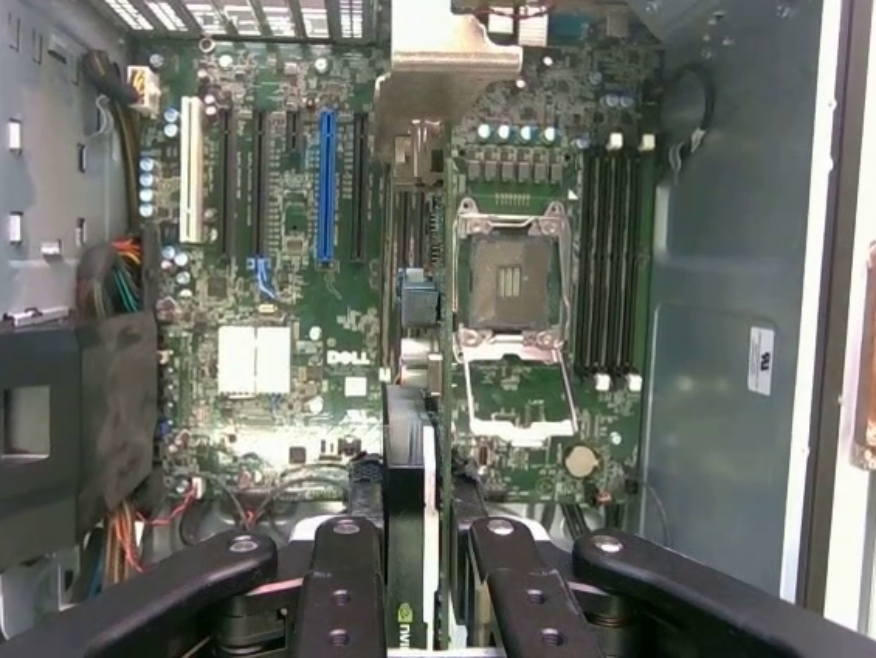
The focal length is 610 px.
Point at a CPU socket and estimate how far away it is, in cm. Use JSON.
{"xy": [512, 261], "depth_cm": 38.2}
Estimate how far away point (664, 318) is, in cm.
37.2
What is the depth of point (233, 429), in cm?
38.5
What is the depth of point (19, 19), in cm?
25.4
